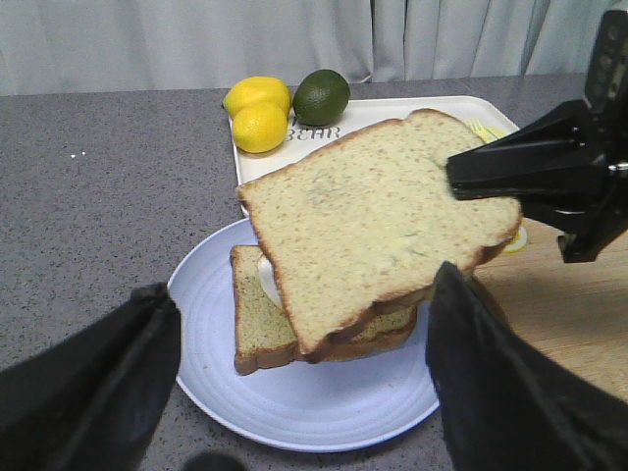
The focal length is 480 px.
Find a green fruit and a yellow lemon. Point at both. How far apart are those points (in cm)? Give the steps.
Green fruit: pixel (321, 97), depth ≈ 60.4 cm
Yellow lemon: pixel (260, 125), depth ≈ 54.9 cm
Gap in the image plane ≈ 8.3 cm
Depth gap = 60.4 − 54.9 = 5.5 cm
Straight-line distance = √(gap in the image plane² + depth gap²) = √(8.3² + 5.5²) = 10.0 cm
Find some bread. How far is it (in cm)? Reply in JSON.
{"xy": [358, 223], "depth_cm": 26.6}
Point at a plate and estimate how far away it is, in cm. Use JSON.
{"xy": [328, 406], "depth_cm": 32.3}
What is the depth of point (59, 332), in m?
0.364
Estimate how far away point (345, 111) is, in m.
0.679
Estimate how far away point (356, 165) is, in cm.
28.9
